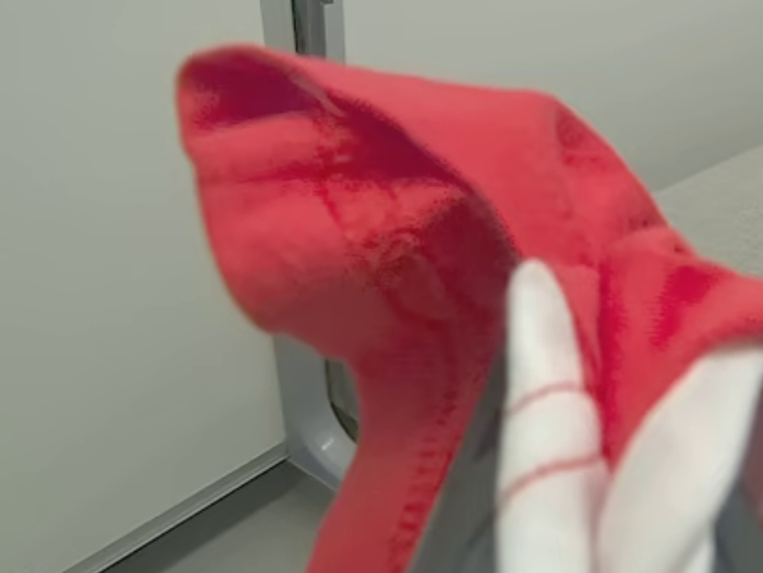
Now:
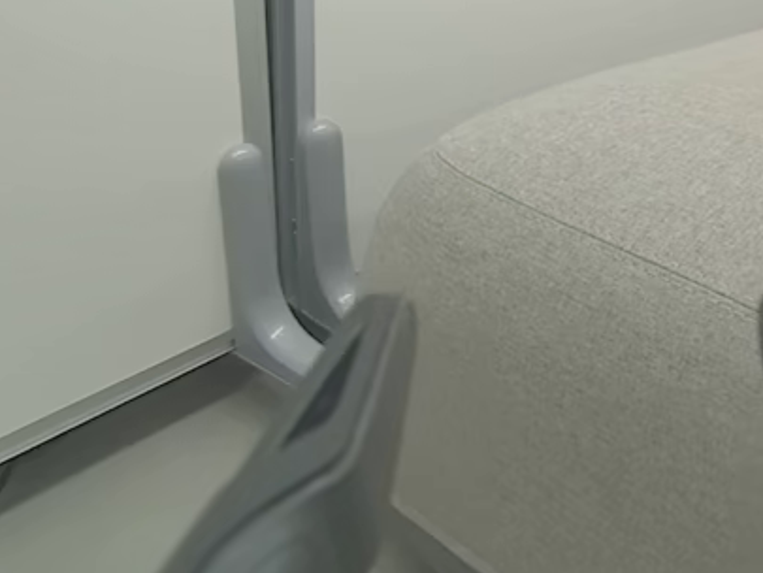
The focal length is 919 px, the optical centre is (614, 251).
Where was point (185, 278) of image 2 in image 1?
[236, 404]
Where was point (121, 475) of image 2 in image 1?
out of view
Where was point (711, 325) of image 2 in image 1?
hidden
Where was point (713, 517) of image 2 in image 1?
out of view
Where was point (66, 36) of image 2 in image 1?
[133, 215]
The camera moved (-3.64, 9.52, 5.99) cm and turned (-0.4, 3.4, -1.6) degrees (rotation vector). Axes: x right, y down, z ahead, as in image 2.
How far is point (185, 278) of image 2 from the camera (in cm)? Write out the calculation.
Match in image 1: (236, 404)
Lens distortion: small
Without the rotation = (236, 404) rotated by (0.4, -3.4, 1.6) degrees = (167, 390)
Shift in y = 390 - 278 = 112 px
Pixels from centre = 390 - 251 = 139 px
Depth = (focal length * move down - pixels from centre * move ahead) / shift = (919 * 9.52 - 139 * 5.99) / 112 = (8748.88 - 832.61) / 112 = 7916.27 / 112 = 70.7 cm
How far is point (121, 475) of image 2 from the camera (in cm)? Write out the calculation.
Match in image 1: out of view, so can't triangulate
Depth ≈ 71.6 cm
